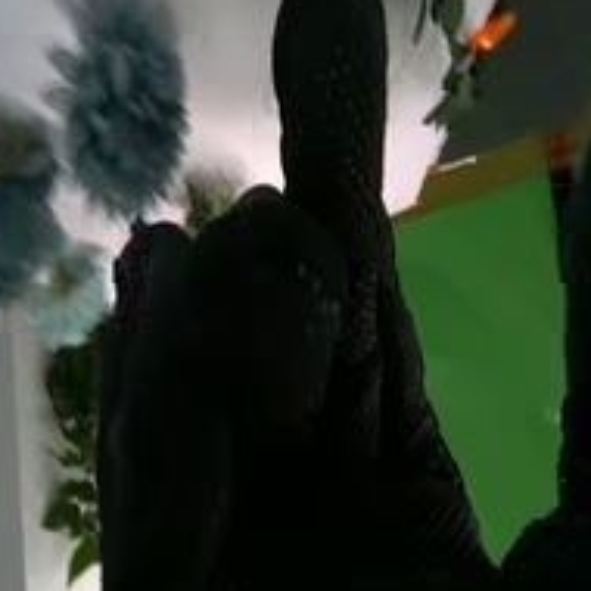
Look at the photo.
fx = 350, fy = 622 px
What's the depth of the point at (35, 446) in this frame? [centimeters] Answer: 249.1
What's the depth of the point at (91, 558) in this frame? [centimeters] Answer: 278.6
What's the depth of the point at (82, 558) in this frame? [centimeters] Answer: 273.9
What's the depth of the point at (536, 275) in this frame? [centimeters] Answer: 39.2
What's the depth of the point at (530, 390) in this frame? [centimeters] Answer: 40.1
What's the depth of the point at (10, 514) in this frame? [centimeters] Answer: 236.1
